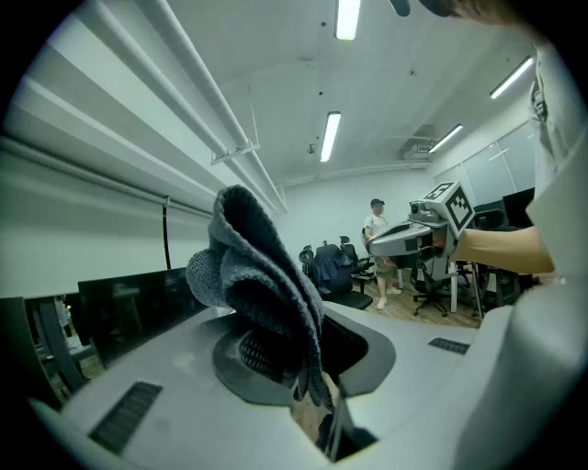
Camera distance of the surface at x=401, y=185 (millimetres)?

3244mm.

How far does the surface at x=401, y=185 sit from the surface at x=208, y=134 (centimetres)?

440.8cm.

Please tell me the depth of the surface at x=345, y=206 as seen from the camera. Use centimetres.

325.2cm.

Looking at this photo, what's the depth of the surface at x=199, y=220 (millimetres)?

1261mm.

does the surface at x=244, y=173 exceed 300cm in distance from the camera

No.

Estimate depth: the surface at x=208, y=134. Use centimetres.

69.9cm.

